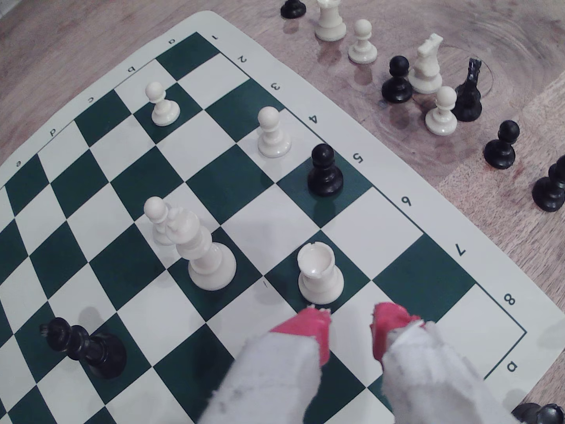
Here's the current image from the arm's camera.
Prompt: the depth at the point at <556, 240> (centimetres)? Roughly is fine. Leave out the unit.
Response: 21

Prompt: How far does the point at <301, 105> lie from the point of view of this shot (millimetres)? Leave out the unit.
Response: 268

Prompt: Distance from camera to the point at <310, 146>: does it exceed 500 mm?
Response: No.

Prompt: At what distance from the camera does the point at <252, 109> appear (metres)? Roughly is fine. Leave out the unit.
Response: 0.27

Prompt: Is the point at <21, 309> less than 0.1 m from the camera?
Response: No.

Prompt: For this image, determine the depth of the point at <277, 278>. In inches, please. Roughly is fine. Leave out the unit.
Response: 9

